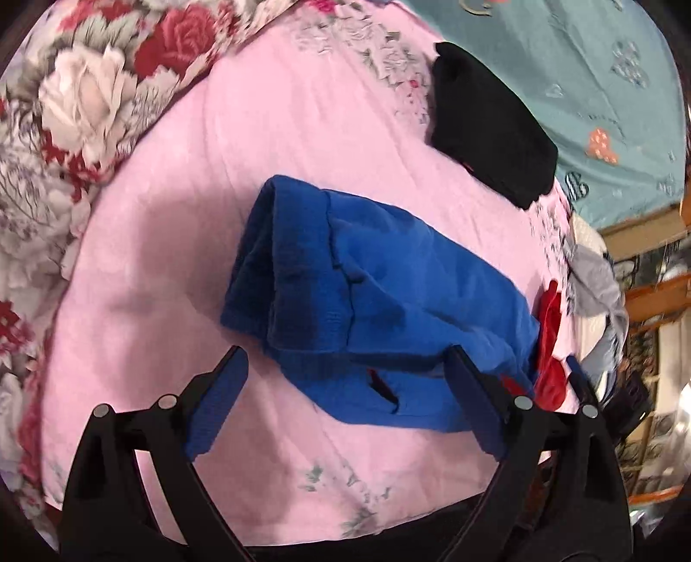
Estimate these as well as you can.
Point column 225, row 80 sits 171 mm from the camera.
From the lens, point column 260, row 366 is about 151 mm away.
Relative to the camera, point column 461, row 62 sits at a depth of 258 mm.
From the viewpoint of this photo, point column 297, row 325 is 110 mm away.
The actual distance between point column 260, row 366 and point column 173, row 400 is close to 87 mm.
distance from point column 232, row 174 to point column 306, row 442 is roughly 193 mm
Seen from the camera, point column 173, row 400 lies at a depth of 65 mm.
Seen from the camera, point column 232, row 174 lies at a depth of 172 mm.
